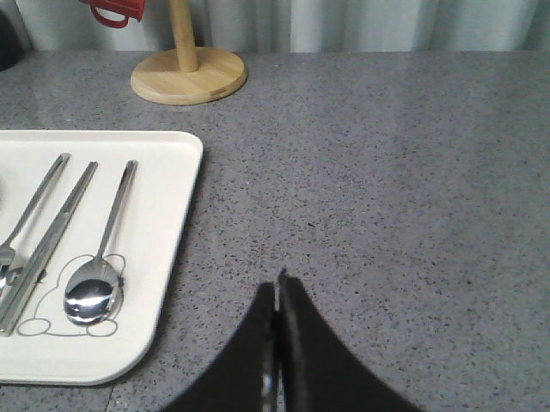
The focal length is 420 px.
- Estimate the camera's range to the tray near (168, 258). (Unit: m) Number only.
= 0.318
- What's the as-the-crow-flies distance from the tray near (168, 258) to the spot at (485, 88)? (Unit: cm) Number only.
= 44.1
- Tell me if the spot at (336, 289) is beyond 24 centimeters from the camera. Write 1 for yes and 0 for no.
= 1
